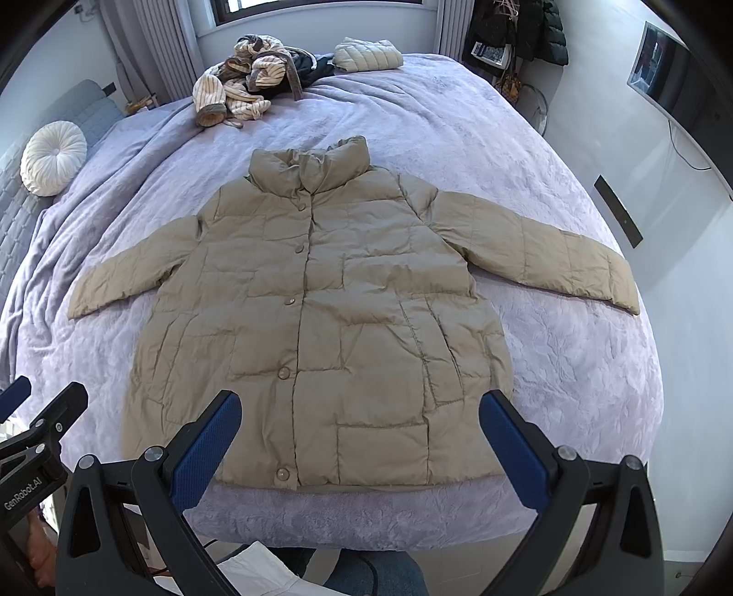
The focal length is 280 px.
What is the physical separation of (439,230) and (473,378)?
230 mm

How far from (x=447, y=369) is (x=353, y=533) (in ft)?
0.74

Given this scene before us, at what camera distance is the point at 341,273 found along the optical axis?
390 mm

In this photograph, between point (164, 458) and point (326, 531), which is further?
point (326, 531)

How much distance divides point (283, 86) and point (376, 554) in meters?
1.18

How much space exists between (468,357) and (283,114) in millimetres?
819

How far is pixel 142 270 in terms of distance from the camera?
42.0 centimetres

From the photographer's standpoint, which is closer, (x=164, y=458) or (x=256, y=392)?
(x=164, y=458)

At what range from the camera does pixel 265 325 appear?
1.146 feet

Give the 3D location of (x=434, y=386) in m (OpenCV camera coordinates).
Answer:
(0.084, 0.083, 0.299)

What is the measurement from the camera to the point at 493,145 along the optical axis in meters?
0.56

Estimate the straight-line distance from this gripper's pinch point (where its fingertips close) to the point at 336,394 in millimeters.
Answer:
179

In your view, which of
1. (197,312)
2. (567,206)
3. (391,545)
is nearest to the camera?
(391,545)

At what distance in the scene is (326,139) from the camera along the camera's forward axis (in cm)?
58.5

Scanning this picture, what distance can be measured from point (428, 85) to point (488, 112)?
258 millimetres

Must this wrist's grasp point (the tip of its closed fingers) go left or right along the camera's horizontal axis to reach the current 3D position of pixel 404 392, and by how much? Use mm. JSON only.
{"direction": "right", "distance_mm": 48}

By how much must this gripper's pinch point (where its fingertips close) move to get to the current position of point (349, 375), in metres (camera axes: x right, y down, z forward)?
(-0.012, 0.034, 0.181)

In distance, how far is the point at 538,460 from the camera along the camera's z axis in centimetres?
6.4

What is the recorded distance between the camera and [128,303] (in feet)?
1.36

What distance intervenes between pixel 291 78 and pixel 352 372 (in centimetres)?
91.4

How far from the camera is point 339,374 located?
1.023 feet

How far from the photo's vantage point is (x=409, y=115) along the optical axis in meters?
0.63

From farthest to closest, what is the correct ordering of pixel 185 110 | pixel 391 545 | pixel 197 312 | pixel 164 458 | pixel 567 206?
pixel 185 110 → pixel 567 206 → pixel 197 312 → pixel 391 545 → pixel 164 458

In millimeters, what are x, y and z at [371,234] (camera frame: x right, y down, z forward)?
(18, -119, 422)

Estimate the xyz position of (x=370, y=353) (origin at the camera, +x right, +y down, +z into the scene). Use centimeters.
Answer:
(1.3, 4.7, 32.2)

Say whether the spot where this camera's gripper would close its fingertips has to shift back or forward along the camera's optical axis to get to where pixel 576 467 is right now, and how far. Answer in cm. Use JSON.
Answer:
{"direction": "back", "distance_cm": 7.4}
